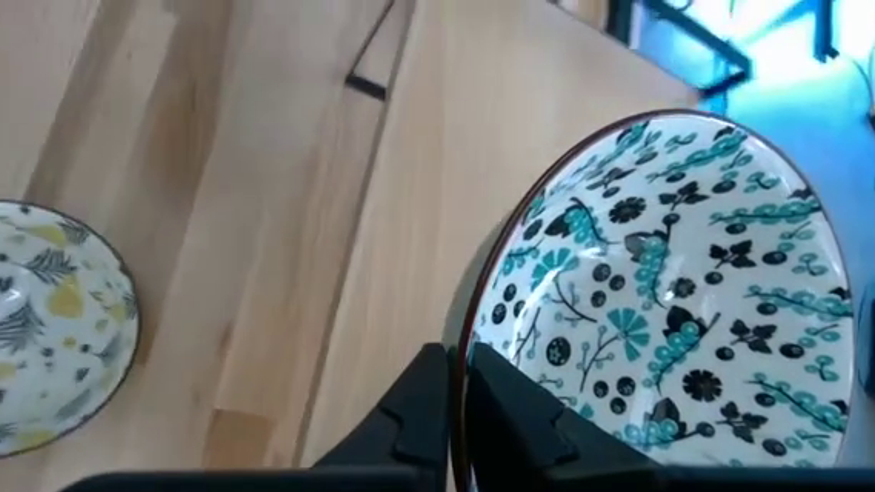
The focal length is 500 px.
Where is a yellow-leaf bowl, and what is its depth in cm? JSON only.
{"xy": [11, 329], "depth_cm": 26.7}
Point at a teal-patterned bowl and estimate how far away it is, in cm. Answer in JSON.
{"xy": [680, 277], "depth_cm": 16.1}
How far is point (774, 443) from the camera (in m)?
0.146
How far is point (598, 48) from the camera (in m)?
0.293
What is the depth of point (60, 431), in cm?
23.2
